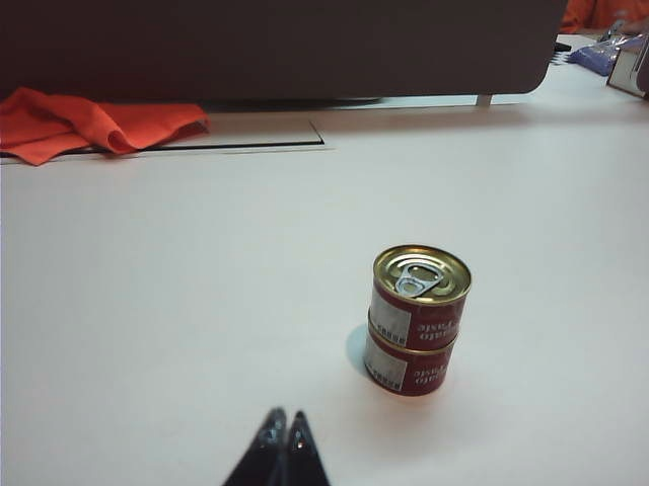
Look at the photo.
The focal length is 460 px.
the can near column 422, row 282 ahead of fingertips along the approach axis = 14.2 cm
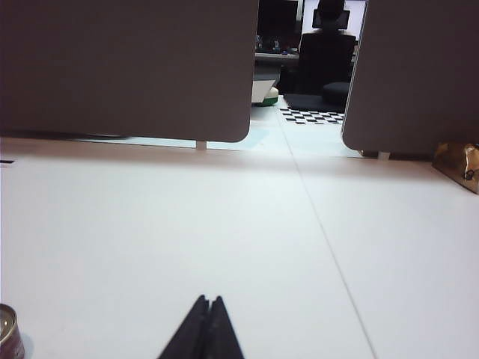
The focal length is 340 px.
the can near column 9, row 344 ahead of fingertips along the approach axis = 8.0 cm
